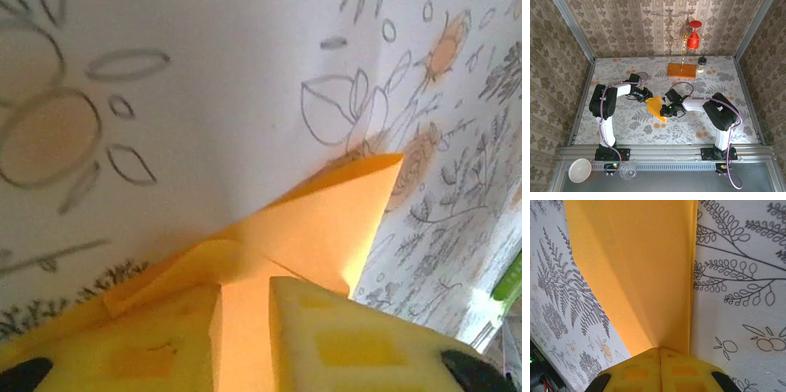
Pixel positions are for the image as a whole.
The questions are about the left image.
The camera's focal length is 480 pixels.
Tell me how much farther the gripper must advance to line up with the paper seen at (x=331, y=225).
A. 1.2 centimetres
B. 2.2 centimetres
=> B.
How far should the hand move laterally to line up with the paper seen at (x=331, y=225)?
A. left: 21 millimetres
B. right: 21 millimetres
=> B.
